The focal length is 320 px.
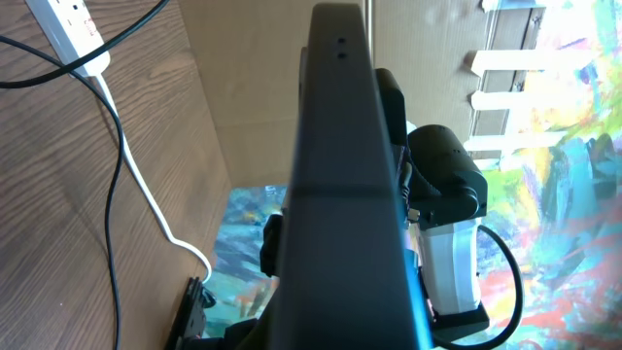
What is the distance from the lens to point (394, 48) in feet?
2.575

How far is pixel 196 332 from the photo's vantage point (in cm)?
56.6

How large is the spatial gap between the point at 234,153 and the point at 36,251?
651mm

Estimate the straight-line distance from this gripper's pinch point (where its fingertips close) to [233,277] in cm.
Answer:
125.1

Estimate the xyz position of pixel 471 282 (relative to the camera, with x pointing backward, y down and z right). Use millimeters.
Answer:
(-355, 121, 181)

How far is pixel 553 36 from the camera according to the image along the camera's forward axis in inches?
30.91

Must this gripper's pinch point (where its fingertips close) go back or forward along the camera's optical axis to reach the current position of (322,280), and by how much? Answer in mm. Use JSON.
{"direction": "back", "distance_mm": 46}

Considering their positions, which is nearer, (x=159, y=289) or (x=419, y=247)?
(x=419, y=247)

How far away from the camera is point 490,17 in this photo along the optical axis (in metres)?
0.754

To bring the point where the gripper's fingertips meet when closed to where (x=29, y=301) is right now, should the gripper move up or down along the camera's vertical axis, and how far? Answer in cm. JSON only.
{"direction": "down", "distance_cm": 8.4}

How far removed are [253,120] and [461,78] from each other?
573 mm

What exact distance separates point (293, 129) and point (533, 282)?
50.34 inches

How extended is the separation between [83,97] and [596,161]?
4.477 feet

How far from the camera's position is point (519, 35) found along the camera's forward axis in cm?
78.0

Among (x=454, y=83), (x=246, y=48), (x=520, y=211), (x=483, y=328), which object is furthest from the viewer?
(x=520, y=211)

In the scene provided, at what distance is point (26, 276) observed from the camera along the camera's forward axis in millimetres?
291

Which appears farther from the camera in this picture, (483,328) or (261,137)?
(261,137)

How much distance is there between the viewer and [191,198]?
0.680 meters

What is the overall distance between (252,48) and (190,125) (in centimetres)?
24.8

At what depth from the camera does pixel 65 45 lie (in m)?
0.346

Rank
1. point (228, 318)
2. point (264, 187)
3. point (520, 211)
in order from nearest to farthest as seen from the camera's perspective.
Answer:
point (264, 187) < point (520, 211) < point (228, 318)

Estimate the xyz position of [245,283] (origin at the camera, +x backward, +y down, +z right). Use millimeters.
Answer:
(-1273, 436, -269)

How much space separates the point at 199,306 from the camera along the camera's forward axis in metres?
0.595

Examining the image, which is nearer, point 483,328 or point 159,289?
point 483,328

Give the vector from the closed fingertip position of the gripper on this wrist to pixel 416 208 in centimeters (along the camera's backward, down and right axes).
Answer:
(-16.6, -0.6, 8.7)

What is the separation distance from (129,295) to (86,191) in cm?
16.0

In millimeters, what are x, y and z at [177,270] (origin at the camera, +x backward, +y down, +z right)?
(-577, 175, -247)
